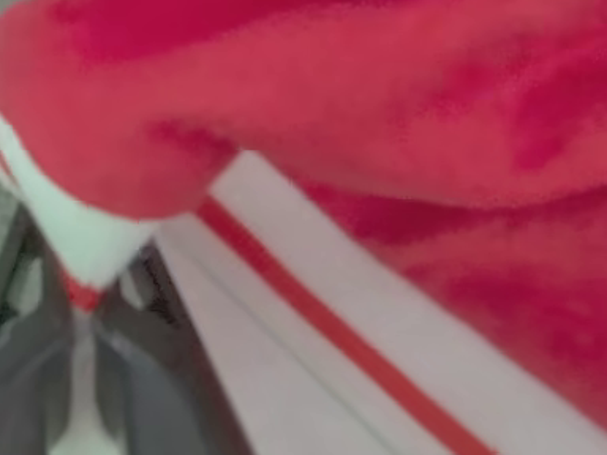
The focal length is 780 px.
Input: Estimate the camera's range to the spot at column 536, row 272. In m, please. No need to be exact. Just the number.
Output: 0.12
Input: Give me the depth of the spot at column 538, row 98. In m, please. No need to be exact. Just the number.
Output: 0.11
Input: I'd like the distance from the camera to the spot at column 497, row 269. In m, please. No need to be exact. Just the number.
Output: 0.12
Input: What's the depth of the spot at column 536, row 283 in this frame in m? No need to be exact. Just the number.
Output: 0.12
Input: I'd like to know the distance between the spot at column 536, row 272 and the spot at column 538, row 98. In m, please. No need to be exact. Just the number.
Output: 0.03
